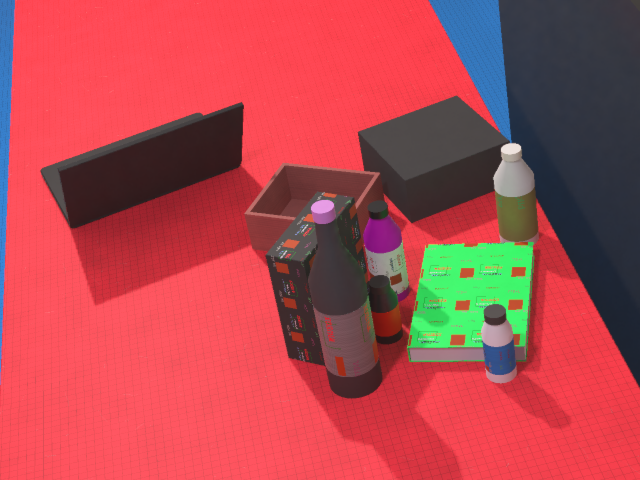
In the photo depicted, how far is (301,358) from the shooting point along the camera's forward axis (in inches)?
79.28

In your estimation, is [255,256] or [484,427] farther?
[255,256]

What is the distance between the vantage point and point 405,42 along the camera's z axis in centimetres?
274.9

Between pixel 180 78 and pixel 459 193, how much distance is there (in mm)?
765

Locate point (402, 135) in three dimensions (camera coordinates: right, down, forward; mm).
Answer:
(137, -174, 2311)

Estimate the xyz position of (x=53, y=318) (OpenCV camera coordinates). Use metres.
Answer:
(-0.421, 0.124, 2.197)

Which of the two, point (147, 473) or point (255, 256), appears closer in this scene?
point (147, 473)

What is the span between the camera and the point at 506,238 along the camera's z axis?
2147 millimetres

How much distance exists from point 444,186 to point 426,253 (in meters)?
0.155

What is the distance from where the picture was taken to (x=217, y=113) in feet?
7.479

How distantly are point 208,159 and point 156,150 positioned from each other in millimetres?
132

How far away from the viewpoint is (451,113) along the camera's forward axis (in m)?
2.343

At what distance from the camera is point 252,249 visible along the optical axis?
226.3 centimetres

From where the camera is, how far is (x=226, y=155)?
241.5cm

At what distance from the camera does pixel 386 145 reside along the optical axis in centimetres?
229.4

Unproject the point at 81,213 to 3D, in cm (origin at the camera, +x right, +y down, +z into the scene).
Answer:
(-40.5, -4.5, 236.4)

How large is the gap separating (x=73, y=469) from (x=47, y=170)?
31.16 inches

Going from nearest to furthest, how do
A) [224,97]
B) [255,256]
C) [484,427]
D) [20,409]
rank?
[484,427] → [20,409] → [255,256] → [224,97]

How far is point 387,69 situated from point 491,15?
2.077m

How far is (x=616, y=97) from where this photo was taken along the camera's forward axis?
267.3 cm

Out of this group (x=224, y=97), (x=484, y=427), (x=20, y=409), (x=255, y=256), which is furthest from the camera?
(x=224, y=97)

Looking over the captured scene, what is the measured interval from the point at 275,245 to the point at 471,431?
37.0cm
